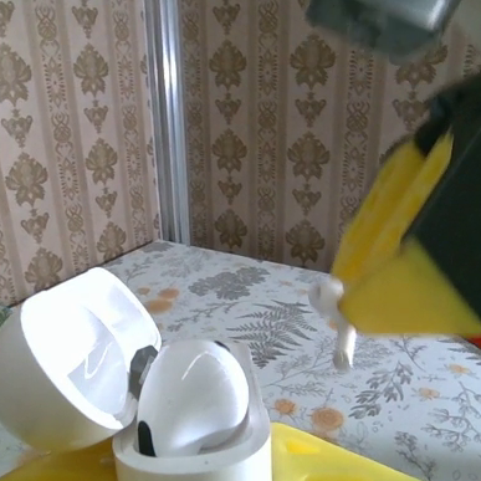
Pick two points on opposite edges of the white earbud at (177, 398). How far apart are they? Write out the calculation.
Physical size ≈ 1.5 cm
Endpoints: (139, 398), (247, 398)
Size in pixels = 247 − 139 = 108 px
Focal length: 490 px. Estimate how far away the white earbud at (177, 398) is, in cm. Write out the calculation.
Distance = focal length × physical size ÷ size in pixels = 490 × 1.5 ÷ 108 = 6.8 cm
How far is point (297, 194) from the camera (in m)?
0.77
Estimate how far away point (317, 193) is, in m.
0.75
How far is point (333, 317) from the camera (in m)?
0.16
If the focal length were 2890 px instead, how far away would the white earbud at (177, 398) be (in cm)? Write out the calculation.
Distance = focal length × physical size ÷ size in pixels = 2890 × 1.5 ÷ 108 = 40.1 cm
